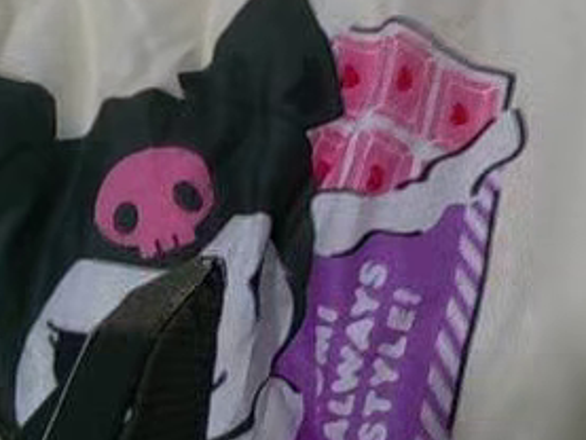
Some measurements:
Input: How far away from the viewer does the spot at pixel (x=229, y=155) sit, in inches?
Output: around 11.5 inches
Input: I'm checking: the spot at pixel (x=542, y=328) further than 8 inches from the camera?
Output: yes
Input: Does the spot at pixel (x=513, y=426) sit beyond the 26 inches mark from the camera?
Output: no
Input: Find the depth of the spot at pixel (x=127, y=182). [inches]
Output: around 11.4 inches
Input: Find the depth of the spot at pixel (x=51, y=77). [inches]
Output: around 12.4 inches
Input: How far away from the viewer does the spot at pixel (x=396, y=144) sit, in inches?
Output: around 11.7 inches
Input: Is the spot at pixel (x=428, y=248) out past 5 inches from the camera?
Output: yes
